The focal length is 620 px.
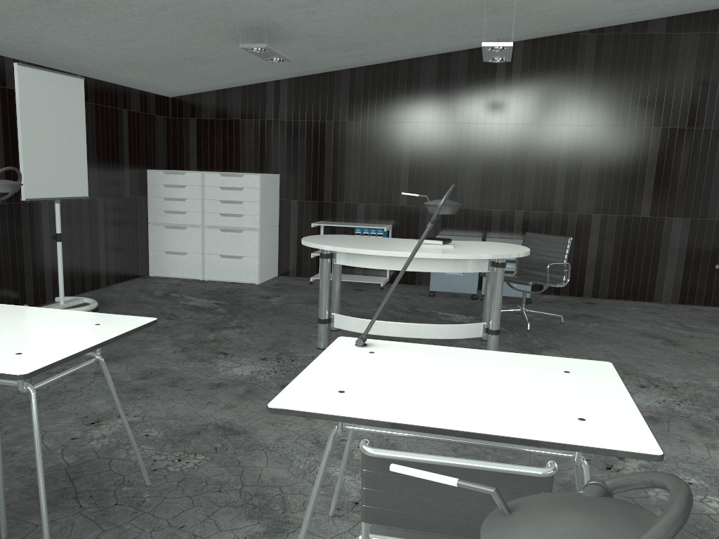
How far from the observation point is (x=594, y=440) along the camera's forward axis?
1.39 metres

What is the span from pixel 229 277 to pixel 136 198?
1.29m

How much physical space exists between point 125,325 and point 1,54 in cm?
357

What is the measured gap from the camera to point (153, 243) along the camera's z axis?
22.3 ft

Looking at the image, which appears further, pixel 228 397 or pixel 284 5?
pixel 284 5

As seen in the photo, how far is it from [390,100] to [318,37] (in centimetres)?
154

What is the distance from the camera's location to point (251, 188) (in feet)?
21.2

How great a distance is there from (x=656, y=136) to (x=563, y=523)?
6562 mm

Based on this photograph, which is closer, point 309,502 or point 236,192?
point 309,502

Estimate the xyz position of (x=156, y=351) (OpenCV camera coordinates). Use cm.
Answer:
(-134, 54, 413)

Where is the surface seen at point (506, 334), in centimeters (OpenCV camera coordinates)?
(116, 51, 490)

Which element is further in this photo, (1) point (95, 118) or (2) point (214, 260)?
(2) point (214, 260)

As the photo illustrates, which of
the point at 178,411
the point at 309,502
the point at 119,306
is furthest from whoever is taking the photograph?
the point at 119,306

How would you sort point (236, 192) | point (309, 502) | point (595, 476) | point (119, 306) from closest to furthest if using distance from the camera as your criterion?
point (309, 502)
point (595, 476)
point (119, 306)
point (236, 192)

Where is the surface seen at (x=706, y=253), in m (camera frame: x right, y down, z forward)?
(3.46, -0.16, 6.20)

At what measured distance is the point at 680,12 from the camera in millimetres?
5893

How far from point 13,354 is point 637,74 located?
19.9 ft

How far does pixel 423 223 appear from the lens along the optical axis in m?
6.75

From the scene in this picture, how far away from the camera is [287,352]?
4.20 metres

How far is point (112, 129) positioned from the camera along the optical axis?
6107mm

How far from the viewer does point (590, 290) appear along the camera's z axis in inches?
256

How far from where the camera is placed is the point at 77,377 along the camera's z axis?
3.57 meters

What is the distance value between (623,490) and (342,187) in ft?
21.4
